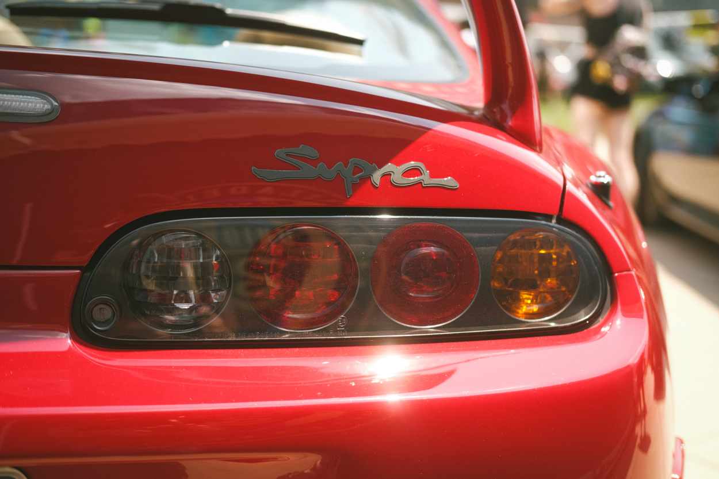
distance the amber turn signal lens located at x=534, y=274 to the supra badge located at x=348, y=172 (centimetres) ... 21
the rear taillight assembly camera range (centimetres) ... 86
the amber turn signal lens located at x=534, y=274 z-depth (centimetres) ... 87
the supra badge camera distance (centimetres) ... 82
